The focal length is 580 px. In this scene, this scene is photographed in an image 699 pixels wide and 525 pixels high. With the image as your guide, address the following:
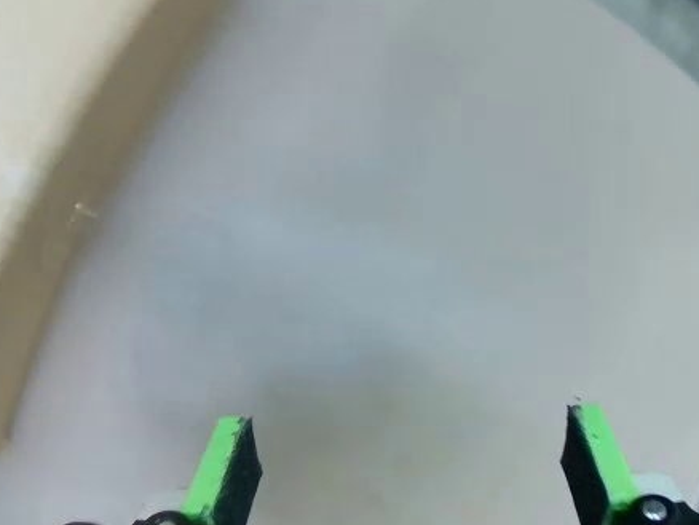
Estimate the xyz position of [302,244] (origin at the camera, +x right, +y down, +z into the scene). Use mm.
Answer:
(-23, -9, 285)

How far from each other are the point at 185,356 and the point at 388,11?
21.4 centimetres

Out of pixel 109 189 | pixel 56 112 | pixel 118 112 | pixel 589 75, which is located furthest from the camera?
pixel 589 75

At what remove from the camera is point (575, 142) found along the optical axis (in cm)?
32.0

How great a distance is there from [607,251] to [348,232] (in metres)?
0.157

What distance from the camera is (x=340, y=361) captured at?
285 mm

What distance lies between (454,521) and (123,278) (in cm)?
21.5

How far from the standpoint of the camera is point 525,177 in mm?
312

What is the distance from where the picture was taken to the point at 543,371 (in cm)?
30.6

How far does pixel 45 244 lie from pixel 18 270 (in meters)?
0.023

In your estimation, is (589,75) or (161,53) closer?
(161,53)

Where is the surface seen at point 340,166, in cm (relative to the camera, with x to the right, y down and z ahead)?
(-0.5, -4.9, 29.2)

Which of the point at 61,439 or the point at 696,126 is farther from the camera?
the point at 696,126

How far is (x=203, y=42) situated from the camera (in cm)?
28.2

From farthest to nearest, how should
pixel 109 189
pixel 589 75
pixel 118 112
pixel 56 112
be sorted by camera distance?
pixel 589 75
pixel 109 189
pixel 118 112
pixel 56 112

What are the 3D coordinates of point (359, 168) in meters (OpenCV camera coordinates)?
(0.005, -0.048, 0.293)

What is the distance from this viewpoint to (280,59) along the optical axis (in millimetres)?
289

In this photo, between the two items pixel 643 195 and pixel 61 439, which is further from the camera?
pixel 643 195

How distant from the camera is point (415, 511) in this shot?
0.287 metres

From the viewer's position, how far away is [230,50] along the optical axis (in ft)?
0.934

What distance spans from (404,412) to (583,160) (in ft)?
0.591

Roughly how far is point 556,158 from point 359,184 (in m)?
0.119

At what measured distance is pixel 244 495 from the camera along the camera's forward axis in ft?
0.406
